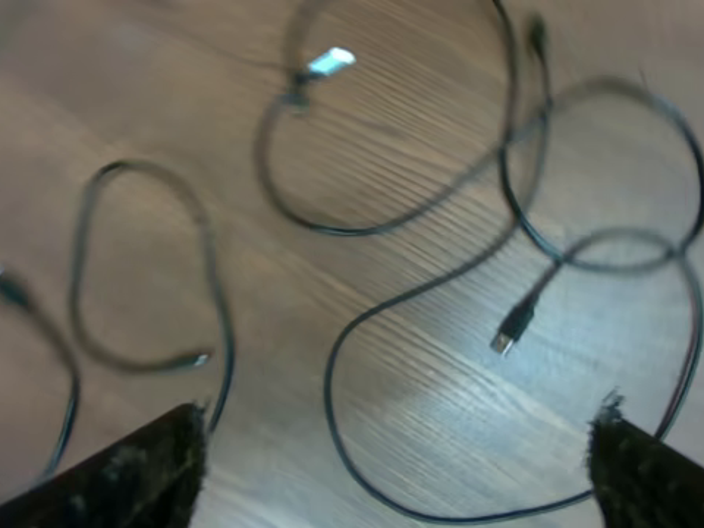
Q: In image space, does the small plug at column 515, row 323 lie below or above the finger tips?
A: Above
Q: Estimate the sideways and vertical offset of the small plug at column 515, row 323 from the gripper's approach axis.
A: 82 millimeters to the right / 124 millimeters down
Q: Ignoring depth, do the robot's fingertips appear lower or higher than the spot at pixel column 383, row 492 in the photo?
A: Higher
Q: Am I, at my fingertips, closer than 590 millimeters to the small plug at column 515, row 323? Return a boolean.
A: True
